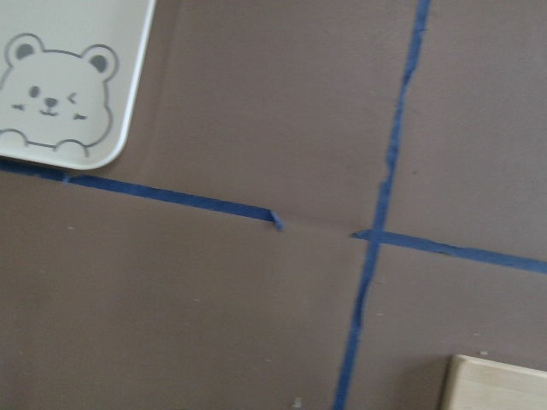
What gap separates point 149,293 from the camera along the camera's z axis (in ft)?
1.104

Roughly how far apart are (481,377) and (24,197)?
1.345 feet

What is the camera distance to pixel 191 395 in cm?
32.9

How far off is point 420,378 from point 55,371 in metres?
0.307

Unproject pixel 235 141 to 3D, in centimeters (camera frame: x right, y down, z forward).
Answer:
(-3.4, -5.4, 34.3)

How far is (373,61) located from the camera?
13.59 inches

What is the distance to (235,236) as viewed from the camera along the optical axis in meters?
0.337

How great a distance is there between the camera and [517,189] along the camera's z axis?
13.16 inches

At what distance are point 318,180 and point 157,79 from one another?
0.550 ft

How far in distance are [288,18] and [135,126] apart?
166mm

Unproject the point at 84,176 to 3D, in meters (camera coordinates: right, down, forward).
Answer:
(-0.166, -0.024, 0.344)

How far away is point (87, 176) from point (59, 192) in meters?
0.028

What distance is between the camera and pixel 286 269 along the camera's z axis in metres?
0.334

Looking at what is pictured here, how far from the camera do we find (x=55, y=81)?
35.0 centimetres

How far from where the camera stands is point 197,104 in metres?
0.347

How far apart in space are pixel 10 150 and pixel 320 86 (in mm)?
276

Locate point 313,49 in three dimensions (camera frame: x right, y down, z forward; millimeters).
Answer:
(34, -136, 348)

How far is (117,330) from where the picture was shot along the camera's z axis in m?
0.335
